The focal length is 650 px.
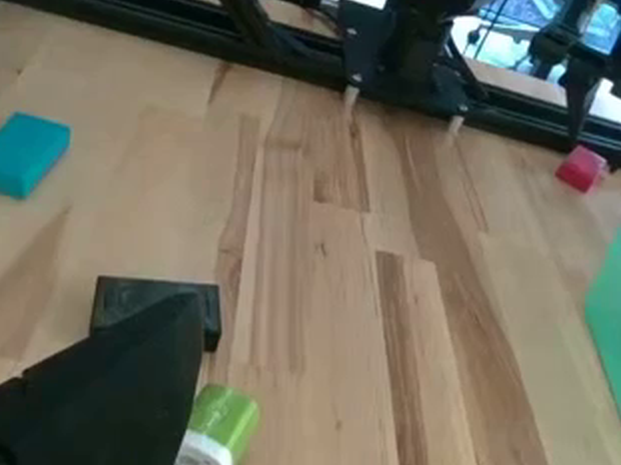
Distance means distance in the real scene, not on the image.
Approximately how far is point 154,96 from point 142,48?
0.252 feet

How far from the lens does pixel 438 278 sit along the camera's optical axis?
440 mm

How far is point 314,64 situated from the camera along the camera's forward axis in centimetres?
59.7

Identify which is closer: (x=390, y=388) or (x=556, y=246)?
(x=390, y=388)

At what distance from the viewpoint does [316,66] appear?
597mm

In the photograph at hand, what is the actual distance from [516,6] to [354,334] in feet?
9.729

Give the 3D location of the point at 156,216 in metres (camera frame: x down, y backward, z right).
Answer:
(-0.010, -0.410, -0.094)

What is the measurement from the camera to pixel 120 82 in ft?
1.680

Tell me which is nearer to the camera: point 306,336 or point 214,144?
point 306,336

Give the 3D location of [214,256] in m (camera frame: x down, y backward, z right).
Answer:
(0.014, -0.398, -0.057)

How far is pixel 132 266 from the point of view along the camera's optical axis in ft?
1.225

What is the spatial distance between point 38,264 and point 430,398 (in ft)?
0.731

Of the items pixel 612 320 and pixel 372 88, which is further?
pixel 372 88

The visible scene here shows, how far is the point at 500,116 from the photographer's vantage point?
63.1 centimetres

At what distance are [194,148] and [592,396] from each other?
1.043 ft

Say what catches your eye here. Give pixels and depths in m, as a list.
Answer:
- teal block (18, 154): 0.394 m

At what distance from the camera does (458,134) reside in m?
0.614

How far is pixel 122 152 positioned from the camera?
1.473 ft
